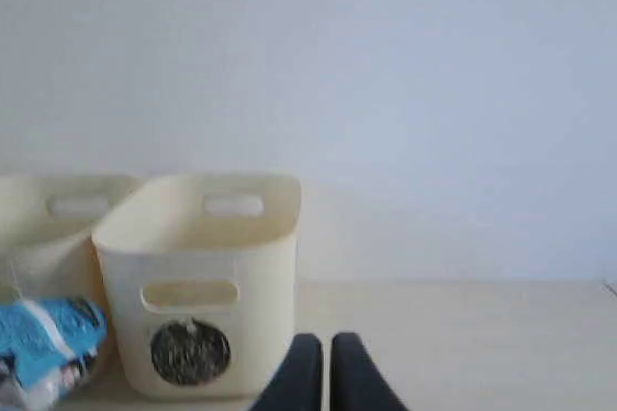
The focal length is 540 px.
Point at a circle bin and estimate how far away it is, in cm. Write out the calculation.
Location: (200, 280)
Endpoints: (104, 286), (294, 286)
Size in pixels = 294 - 104 = 190 px
True size ≈ 15.9 cm
Distance = focal length × true size / size in pixels = 540 × 15.9 / 190 = 45.2 cm
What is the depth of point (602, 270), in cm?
70.2
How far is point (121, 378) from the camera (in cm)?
52.8
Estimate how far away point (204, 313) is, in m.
0.455
